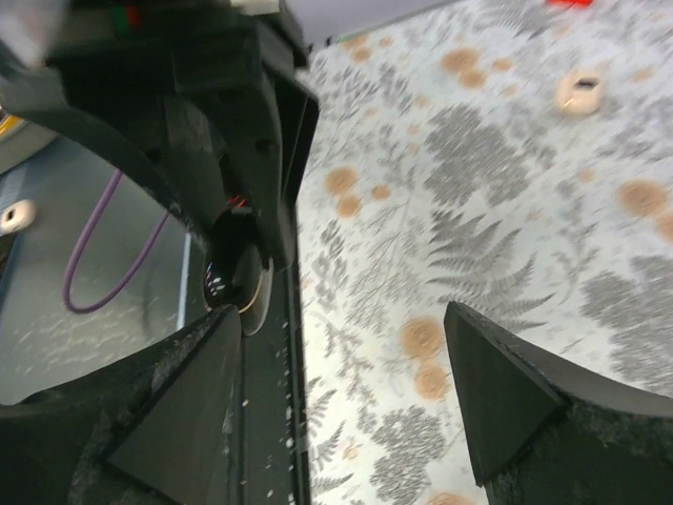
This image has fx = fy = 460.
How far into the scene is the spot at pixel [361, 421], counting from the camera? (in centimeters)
39.1cm

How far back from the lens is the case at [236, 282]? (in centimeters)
17.9cm

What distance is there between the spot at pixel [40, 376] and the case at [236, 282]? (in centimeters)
48.6cm

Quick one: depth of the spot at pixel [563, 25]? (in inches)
21.4in

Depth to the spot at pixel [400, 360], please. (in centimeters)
40.6cm

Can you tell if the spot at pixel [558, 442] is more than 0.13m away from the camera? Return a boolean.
False

